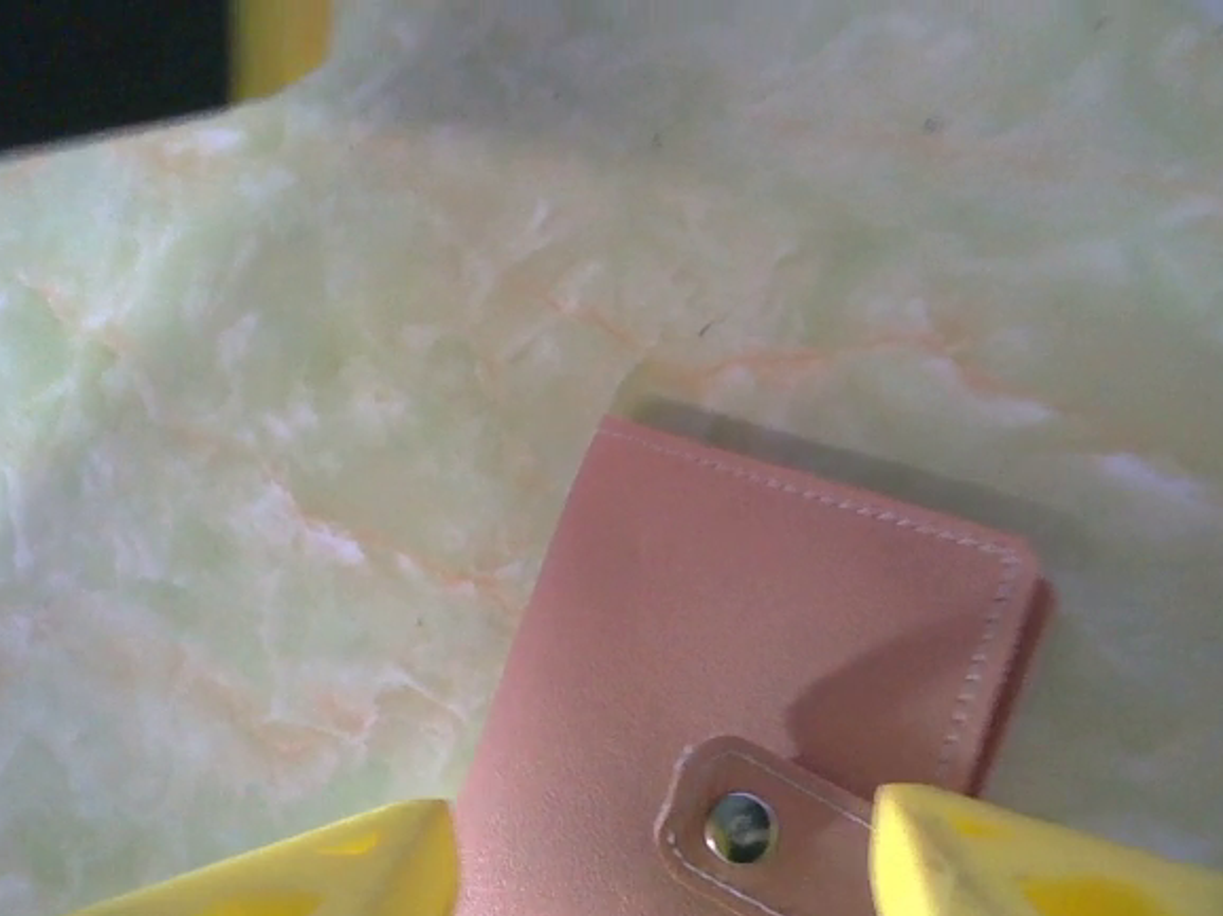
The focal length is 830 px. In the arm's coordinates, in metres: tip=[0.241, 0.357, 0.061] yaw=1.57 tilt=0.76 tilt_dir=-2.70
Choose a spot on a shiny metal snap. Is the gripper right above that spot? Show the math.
Shiny metal snap: at (741, 826)
Going straight down, the gripper lands at: (732, 806)
Error right in the picture ≈ 0.001 m
Error up in the picture ≈ -0.002 m
Picture right, in the arm's axes = (cos(yaw), sin(yaw)) = (cos(1.57), sin(1.57)) = (0.001, 1.000)
Picture up, in the arm's axes = (-sin(yaw), cos(yaw)) = (-1.000, 0.001)
Move = error right * picture right + error up * picture up = 0.001 * (0.001, 1.000) + (-0.002) * (-1.000, 0.001) = (0.002, 0.001) m
Target = tip + move = (0.241, 0.357) + (0.002, 0.001) = (0.243, 0.358) m
Length of the move = sqrt(0.002^2 + 0.001^2) = 0.002 m
Lined up (within 0.02 m)? 0.002 < 0.02, so yes
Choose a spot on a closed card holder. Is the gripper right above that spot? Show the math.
Closed card holder: at (781, 635)
Going straight down, the gripper lands at: (732, 806)
Error right in the picture ≈ 0.007 m
Error up in the picture ≈ 0.025 m
Picture right, in the arm's axes = (cos(yaw), sin(yaw)) = (cos(1.57), sin(1.57)) = (0.001, 1.000)
Picture up, in the arm's axes = (-sin(yaw), cos(yaw)) = (-1.000, 0.001)
Move = error right * picture right + error up * picture up = 0.007 * (0.001, 1.000) + 0.025 * (-1.000, 0.001) = (-0.025, 0.007) m
Target = tip + move = (0.241, 0.357) + (-0.025, 0.007) = (0.216, 0.364) m
Length of the move = sqrt((-0.025)^2 + 0.007^2) = 0.026 m
Lined up (within 0.02 m)? 0.026 >= 0.02, so no
